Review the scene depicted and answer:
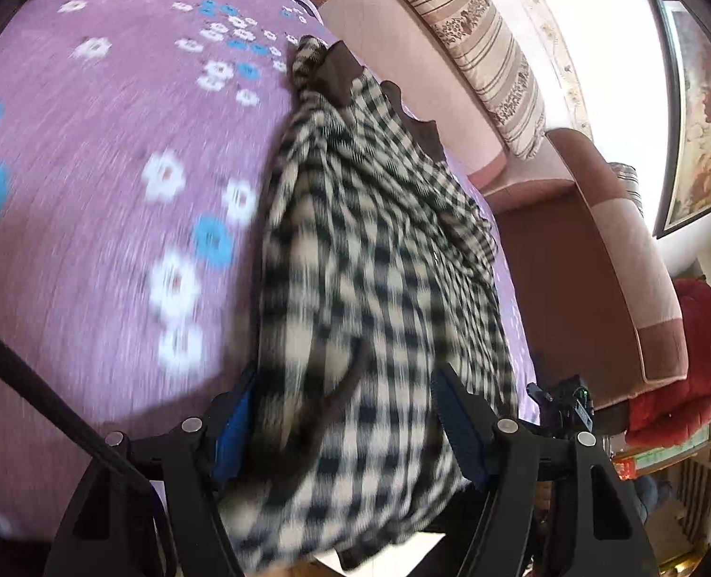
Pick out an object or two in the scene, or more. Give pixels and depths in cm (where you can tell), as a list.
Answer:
- pink headboard (402, 56): 48.8 cm
- brown armchair (605, 269)
- red jacket (703, 369)
- striped bolster pillow (487, 56)
- purple flowered bed cover (94, 188)
- black-and-cream checked garment (373, 269): 19.9 cm

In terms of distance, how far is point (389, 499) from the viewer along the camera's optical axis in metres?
0.153

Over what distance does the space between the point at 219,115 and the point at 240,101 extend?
29 millimetres

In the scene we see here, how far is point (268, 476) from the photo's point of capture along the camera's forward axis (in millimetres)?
90

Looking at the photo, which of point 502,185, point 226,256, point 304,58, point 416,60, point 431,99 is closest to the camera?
point 226,256

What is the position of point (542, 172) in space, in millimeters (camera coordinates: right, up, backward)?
(650, 404, -802)

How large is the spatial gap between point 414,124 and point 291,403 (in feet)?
1.584

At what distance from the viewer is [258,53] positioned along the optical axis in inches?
7.67

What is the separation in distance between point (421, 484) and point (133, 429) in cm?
19.9

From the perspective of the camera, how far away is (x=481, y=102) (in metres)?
0.596

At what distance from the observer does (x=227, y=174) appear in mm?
136

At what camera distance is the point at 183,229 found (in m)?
0.107

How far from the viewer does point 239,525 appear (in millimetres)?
74

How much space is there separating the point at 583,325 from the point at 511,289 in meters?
0.301

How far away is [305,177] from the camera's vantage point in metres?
0.164

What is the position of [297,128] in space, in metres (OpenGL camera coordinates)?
(-0.039, 0.110, -0.175)

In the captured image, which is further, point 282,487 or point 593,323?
point 593,323

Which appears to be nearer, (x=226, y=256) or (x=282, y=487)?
(x=282, y=487)
